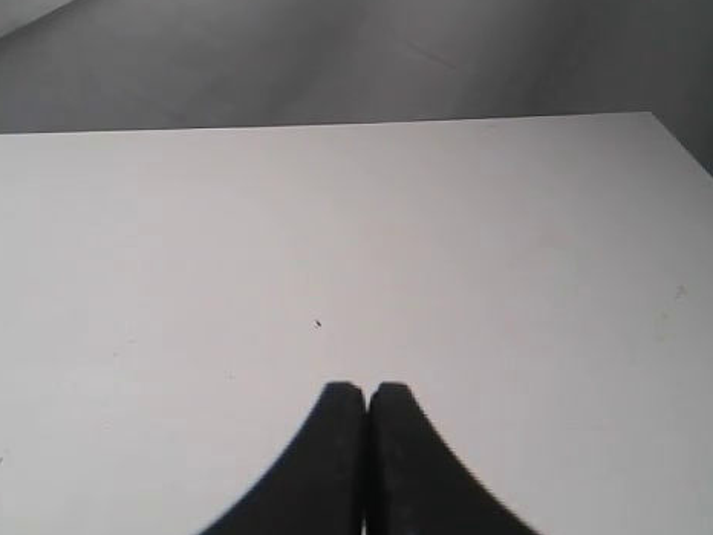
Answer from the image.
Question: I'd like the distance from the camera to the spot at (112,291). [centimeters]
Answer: approx. 45.7 cm

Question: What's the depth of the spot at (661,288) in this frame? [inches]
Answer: approx. 17.8 in

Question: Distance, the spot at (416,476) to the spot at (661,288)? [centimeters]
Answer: approx. 40.6 cm

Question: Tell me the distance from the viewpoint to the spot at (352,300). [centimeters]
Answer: approx. 44.6 cm

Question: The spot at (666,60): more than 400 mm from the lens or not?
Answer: yes

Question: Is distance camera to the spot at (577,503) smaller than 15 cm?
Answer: no

